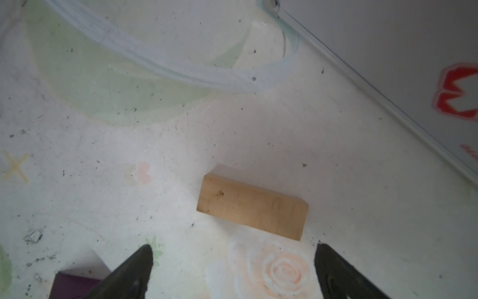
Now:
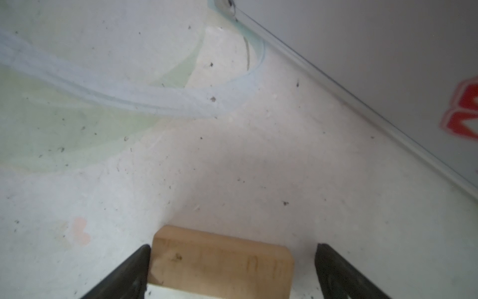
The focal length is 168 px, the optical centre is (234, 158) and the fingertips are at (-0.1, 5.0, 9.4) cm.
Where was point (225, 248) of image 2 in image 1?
[257, 190]
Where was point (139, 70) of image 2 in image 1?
[197, 52]
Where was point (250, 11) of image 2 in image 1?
[291, 11]
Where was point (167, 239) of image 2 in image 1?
[214, 179]
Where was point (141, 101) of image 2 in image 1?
[197, 77]
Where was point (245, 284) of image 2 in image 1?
[269, 218]
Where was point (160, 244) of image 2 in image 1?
[208, 182]
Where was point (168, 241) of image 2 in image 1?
[214, 181]
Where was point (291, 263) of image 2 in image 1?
[306, 207]
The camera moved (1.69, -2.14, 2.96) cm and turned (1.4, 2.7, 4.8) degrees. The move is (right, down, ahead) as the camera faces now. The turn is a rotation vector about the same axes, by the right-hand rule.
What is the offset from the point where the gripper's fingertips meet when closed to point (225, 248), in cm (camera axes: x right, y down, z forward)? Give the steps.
Same point in image 1: (257, 190)
Lens distortion: small
Corrected for the turn = (257, 190) rotated by (-1.4, -2.7, -4.8) degrees = (252, 192)
Parallax in y = 192 - 248 = -56 px
Pixels from centre = 192 - 158 = 34 px
Depth = (focal length * move down - pixels from centre * move ahead) / parallax = (168 * (-2.14) - 34 * 2.96) / (-56) = (-359.52 - 100.64) / (-56) = -460.16 / (-56) = 8.2 cm
Right of the camera ~ -0.4 cm
Down from the camera ~ 4.1 cm
Offset = (right, down, depth) - fingertips = (-0.4, 4.1, 8.2) - (-0.1, 5.0, 9.4) = (-0.3, -0.9, -1.2) cm
Would the fingertips close on that exact spot? maybe
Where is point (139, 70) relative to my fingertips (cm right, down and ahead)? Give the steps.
Same point in image 1: (197, 52)
Lens distortion: small
Corrected for the turn = (197, 52) rotated by (-1.4, -2.7, -4.8) degrees = (181, 60)
Parallax in x = 181 - 139 = 42 px
Pixels from centre = 181 - 234 = -53 px
Depth = (focal length * move right - pixels from centre * move ahead) / parallax = (168 * 1.69 - (-53) * 2.96) / 42 = (283.92 - (-156.88)) / 42 = 440.8 / 42 = 10.5 cm
Right of the camera ~ -5.9 cm
Down from the camera ~ -5.1 cm
Offset = (right, down, depth) - fingertips = (-5.9, -5.1, 10.5) - (-0.1, 5.0, 9.4) = (-5.8, -10.1, 1.1) cm
Would the fingertips close on that exact spot? no
